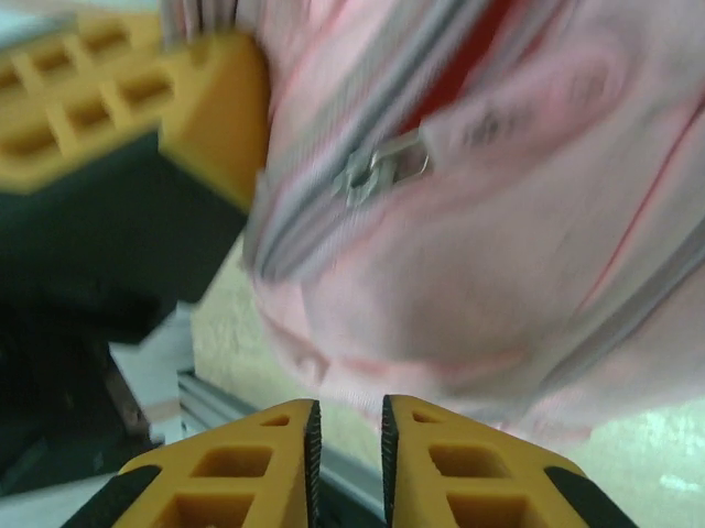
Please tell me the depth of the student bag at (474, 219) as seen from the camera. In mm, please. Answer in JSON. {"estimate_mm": 82}
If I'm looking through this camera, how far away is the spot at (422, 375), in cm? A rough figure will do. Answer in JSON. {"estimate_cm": 11}
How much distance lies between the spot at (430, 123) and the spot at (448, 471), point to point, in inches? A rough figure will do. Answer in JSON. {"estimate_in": 2}
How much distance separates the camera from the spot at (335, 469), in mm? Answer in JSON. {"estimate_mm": 338}
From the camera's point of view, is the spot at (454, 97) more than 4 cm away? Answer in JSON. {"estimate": true}
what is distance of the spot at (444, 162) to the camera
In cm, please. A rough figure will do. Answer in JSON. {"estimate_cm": 8}
